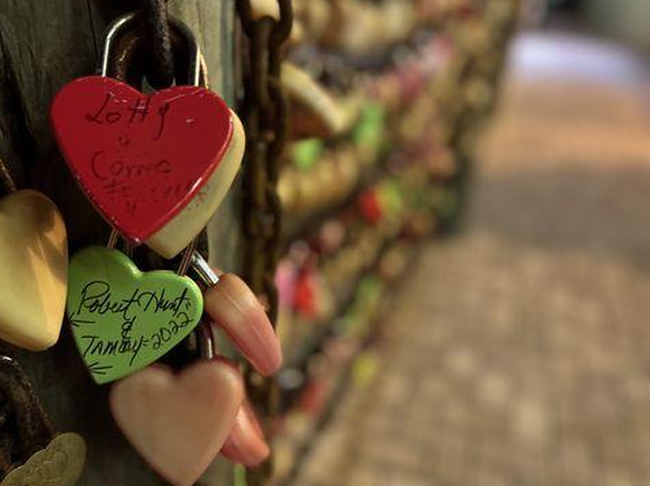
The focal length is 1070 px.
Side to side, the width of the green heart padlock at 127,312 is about 3.4 cm.
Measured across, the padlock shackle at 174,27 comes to 2.5 cm.
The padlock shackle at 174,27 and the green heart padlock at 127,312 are 7.5 cm apart.
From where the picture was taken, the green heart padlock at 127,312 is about 28.2 cm away.
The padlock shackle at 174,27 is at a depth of 27.3 cm.
